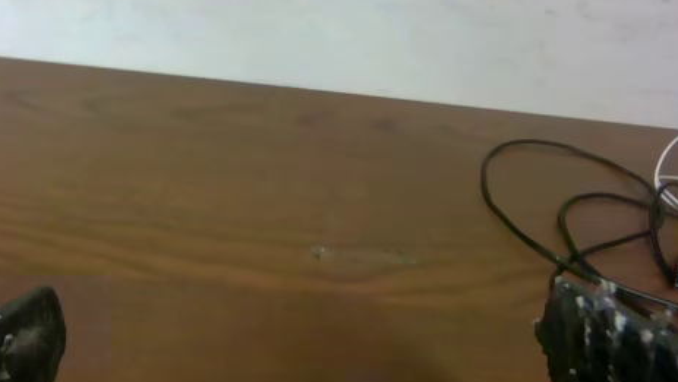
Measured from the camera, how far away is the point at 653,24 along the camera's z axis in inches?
23.11

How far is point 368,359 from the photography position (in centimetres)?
29.4

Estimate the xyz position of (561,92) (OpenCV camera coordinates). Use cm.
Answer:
(28.5, -12.7, 63.2)

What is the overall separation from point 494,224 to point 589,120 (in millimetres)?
322

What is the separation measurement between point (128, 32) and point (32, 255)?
0.346m

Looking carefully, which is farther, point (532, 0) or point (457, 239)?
point (532, 0)

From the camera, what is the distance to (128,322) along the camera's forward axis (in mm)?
284

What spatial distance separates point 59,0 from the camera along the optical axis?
531 mm

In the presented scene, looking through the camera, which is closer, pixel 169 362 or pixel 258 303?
pixel 169 362

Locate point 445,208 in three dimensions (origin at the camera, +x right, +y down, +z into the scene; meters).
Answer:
(0.094, 0.015, 0.436)

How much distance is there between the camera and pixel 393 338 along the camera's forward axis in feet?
1.016

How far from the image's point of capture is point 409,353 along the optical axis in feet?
0.992

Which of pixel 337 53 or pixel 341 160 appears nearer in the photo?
pixel 341 160

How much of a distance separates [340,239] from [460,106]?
33.0cm

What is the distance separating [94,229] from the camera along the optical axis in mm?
345

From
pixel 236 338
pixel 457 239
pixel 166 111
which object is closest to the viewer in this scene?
pixel 236 338

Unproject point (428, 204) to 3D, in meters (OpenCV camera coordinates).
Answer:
(0.079, 0.011, 0.438)

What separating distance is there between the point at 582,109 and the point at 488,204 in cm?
29.1

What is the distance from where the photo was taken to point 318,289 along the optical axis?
1.095 feet

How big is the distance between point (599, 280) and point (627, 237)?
3.09 inches

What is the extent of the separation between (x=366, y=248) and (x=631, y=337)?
0.990 feet

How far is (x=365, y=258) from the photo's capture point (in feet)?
1.203

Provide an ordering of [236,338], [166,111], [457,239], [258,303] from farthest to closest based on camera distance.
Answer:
[166,111]
[457,239]
[258,303]
[236,338]
